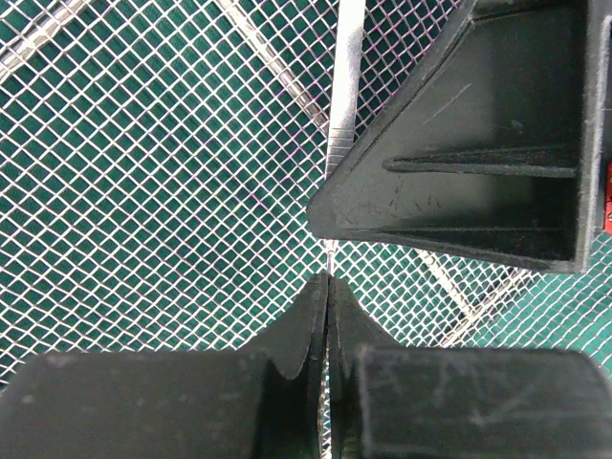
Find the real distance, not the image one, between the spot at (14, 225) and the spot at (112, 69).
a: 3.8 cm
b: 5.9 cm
b: 5.9 cm
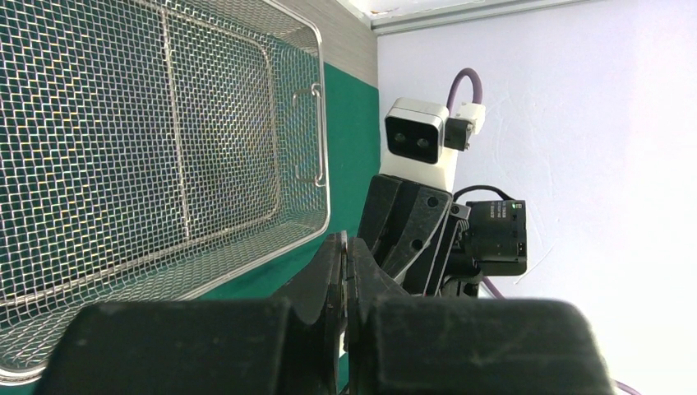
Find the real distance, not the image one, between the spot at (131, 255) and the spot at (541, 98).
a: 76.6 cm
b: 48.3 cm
a: 76.6 cm
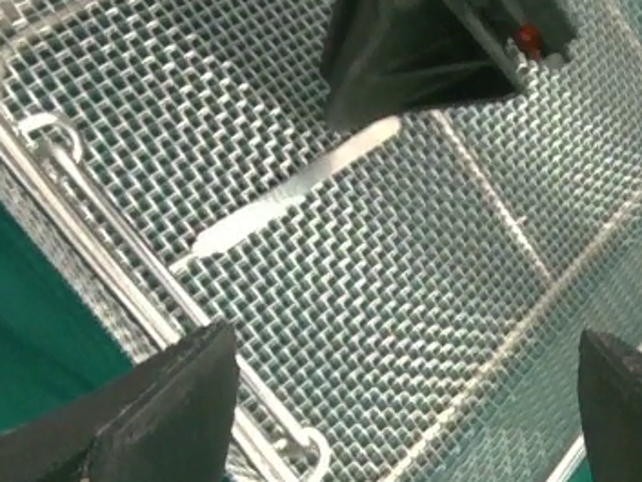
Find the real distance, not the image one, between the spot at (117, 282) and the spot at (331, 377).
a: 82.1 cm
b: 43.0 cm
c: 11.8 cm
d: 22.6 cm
c: 11.8 cm
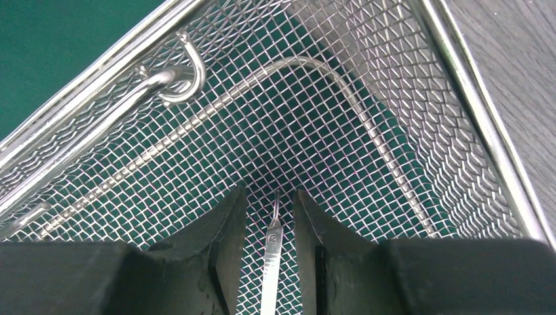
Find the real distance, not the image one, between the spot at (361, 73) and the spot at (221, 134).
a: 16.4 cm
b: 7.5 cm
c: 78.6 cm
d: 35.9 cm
b: 7.5 cm
